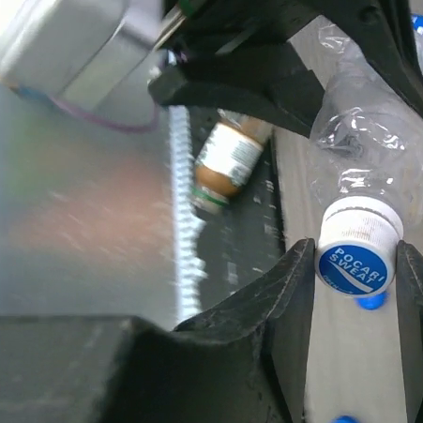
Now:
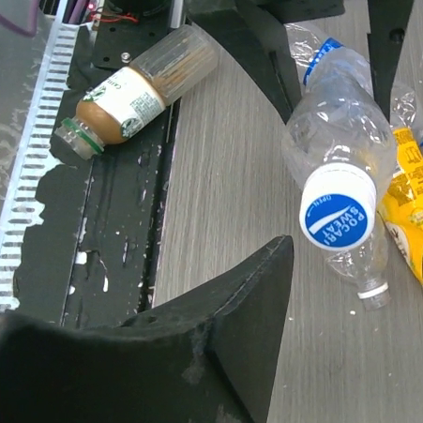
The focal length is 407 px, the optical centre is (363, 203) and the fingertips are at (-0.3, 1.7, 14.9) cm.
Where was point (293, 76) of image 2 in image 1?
[310, 91]
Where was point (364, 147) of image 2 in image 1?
[375, 163]
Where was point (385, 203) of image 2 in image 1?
out of view
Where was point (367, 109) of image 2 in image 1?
[374, 112]
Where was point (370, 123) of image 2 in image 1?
[381, 127]
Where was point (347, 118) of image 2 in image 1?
[351, 134]
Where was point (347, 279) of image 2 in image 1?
out of view
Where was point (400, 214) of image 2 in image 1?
out of view
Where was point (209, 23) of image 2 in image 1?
[184, 100]
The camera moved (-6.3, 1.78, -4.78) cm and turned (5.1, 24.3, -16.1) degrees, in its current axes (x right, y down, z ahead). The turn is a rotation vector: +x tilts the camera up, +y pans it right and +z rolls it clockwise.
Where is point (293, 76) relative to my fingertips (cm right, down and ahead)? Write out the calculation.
Match in image 1: (310, 91)
Lens distortion: small
With the camera's turn undone = (310, 91) rotated by (-5.1, -24.3, 16.1) degrees = (153, 79)
Parallax in x = 153 - 293 = -140 px
Pixels from centre = 153 - 363 = -210 px
Depth = (focal length * move right - pixels from centre * move ahead) / parallax = (407 * (-6.3) - (-210) * (-4.78)) / (-140) = (-2564.1 - 1003.8) / (-140) = -3567.9 / (-140) = 25.5 cm
Right of the camera = (x - centre x) * depth / focal length = (293 - 363) * 25.5 / 407 = -4.4 cm
Down from the camera = (y - centre y) * depth / focal length = (76 - 203) * 25.5 / 407 = -8.0 cm
From the fingertips = (right, down, depth) - fingertips = (-4.4, -8.0, 25.5) - (-0.3, 1.7, 14.9) = (-4.1, -9.7, 10.6) cm
Between the fingers? no
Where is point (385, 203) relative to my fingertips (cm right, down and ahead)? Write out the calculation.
Match in image 1: out of view, so can't triangulate
Depth ≈ 41.7 cm
Right of the camera = (x - centre x) * depth / focal length = (385 - 363) * 41.7 / 407 = 2.3 cm
Down from the camera = (y - centre y) * depth / focal length = (203 - 203) * 41.7 / 407 = 0.0 cm
From the fingertips = (right, down, depth) - fingertips = (2.3, 0.0, 41.7) - (-0.3, 1.7, 14.9) = (2.6, -1.7, 26.8) cm
Between the fingers? no
